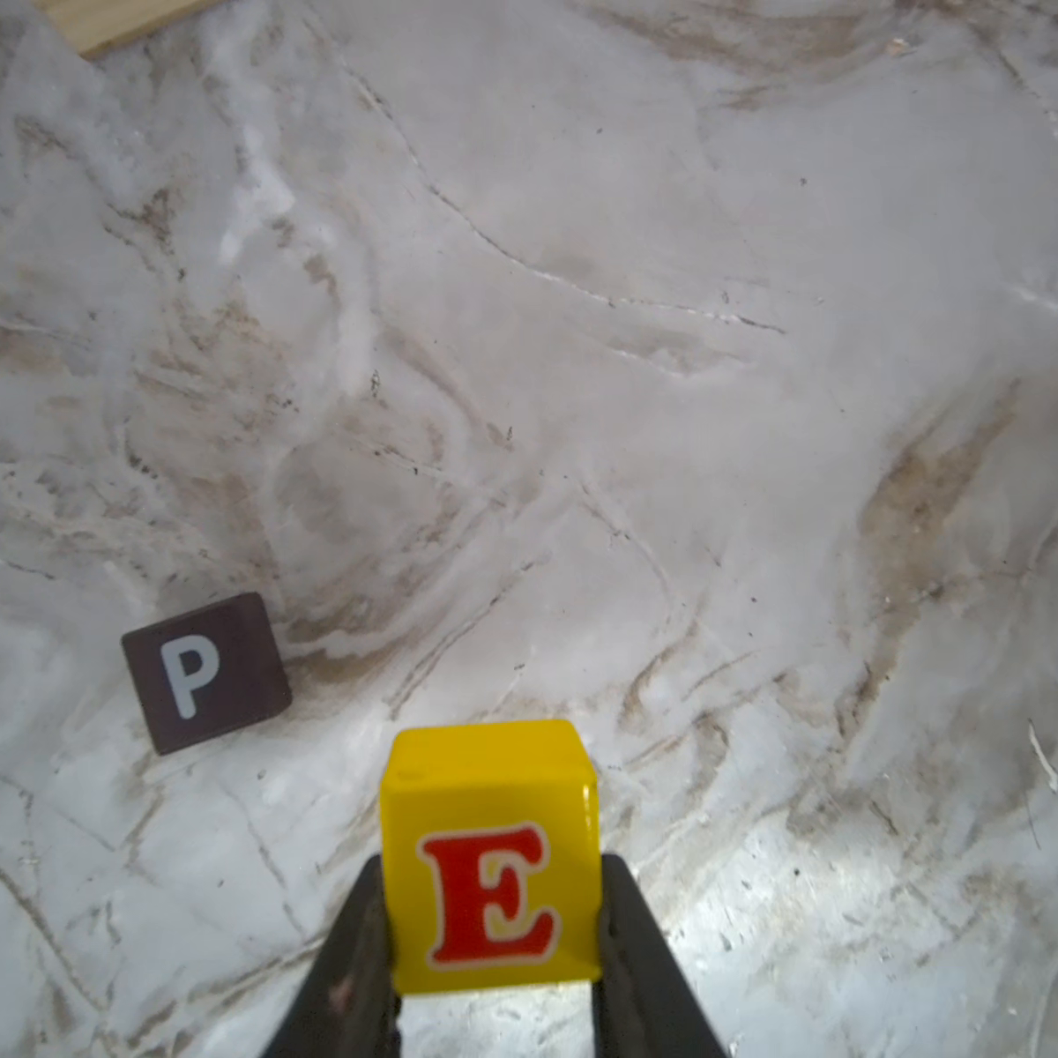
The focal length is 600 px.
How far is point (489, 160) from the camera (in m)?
0.157
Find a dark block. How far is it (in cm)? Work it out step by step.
Pixel: (205, 666)
Edge pixels: (187, 613), (228, 731)
Apparent span = sqrt((228 - 187)**2 + (731 - 613)**2) = 125 px
True span ~ 2.8 cm
Depth = focal length * true span / apparent span = 600 * 2.8 / 125 = 13.4 cm
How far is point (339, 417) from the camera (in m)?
0.157
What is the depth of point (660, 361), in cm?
15.8
